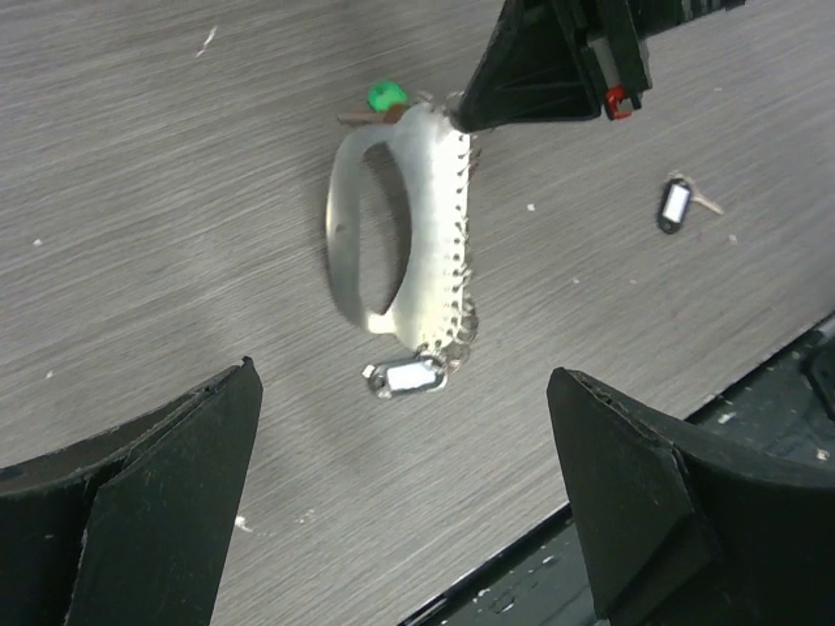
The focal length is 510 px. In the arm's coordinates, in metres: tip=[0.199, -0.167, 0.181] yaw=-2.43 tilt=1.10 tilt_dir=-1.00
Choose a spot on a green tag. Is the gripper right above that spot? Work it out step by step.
Green tag: at (386, 94)
Where the gripper would land: (334, 400)
Offset right in the picture ~ 0.027 m
Offset up in the picture ~ 0.201 m
Picture right, in the arm's axes = (cos(yaw), sin(yaw)) = (cos(-2.43), sin(-2.43)) = (-0.757, -0.653)
Picture up, in the arm's axes = (-sin(yaw), cos(yaw)) = (0.653, -0.757)
Move = offset right * picture right + offset up * picture up = 0.027 * (-0.757, -0.653) + 0.201 * (0.653, -0.757) = (0.111, -0.170) m
New position = tip + move = (0.199, -0.167) + (0.111, -0.170) = (0.310, -0.337) m
Length of the move = sqrt(0.111**2 + (-0.170)**2) = 0.203 m
Lined up (within 0.02 m)? 0.203 >= 0.02, so no
